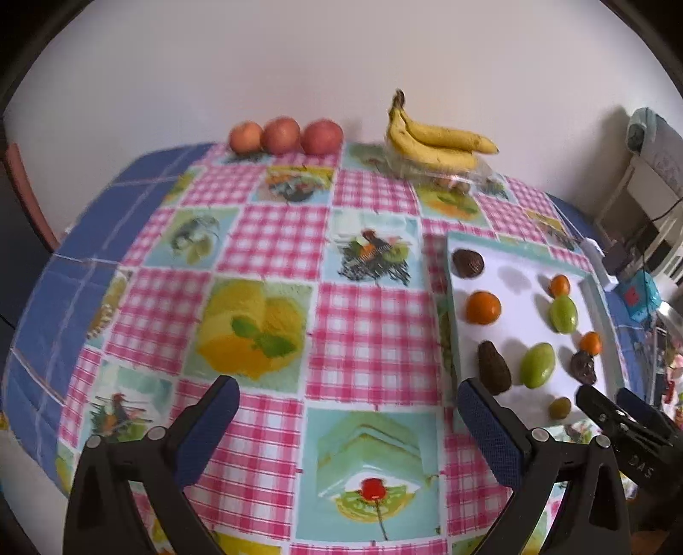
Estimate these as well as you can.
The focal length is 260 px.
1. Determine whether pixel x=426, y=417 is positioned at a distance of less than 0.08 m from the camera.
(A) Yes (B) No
B
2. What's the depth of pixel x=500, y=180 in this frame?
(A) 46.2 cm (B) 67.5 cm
A
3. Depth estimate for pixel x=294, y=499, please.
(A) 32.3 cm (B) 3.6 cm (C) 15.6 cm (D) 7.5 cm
C
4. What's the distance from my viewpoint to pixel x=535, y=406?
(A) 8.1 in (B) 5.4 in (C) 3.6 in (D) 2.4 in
A
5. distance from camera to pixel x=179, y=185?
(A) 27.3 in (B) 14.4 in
B
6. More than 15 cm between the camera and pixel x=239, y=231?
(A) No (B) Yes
B
